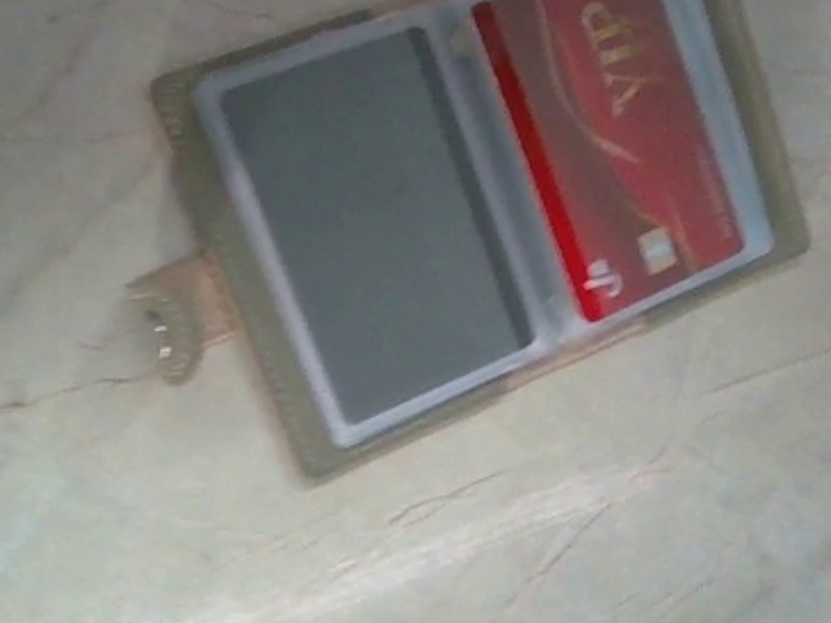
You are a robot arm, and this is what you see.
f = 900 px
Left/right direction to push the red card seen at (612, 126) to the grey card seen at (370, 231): left.
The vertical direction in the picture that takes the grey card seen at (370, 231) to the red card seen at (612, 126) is up.
